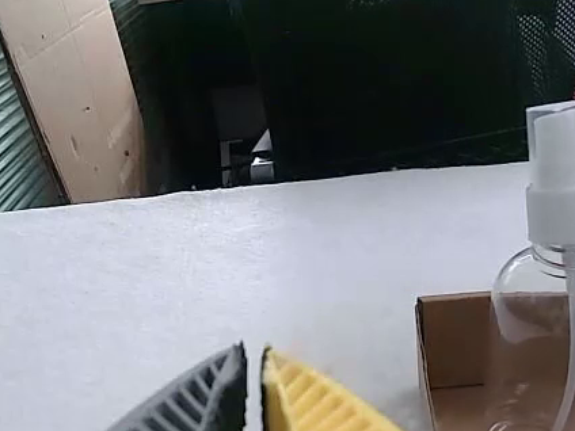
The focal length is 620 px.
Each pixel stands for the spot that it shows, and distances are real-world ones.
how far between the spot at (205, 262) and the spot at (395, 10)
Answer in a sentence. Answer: In the real scene, the spot at (205, 262) and the spot at (395, 10) are separated by 31.4 centimeters, point to point.
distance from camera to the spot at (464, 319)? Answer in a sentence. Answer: The spot at (464, 319) has a depth from the camera of 27.7 centimeters.
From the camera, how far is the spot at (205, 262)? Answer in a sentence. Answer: The spot at (205, 262) has a depth from the camera of 42.7 centimeters.
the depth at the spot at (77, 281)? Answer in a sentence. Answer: The spot at (77, 281) is at a depth of 42.1 centimeters.
